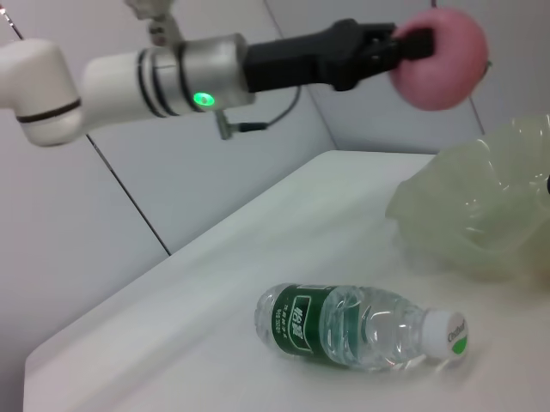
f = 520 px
If the robot kept only the left half of the image, would the white cap @ x=443, y=328 still be visible? -> no
Set down on a tray, which would leave more free space on it, the bottle @ x=365, y=328 or the white cap @ x=443, y=328? -> the white cap
Which should you avoid if you want the larger object, the bottle @ x=365, y=328 or the white cap @ x=443, y=328? -> the white cap
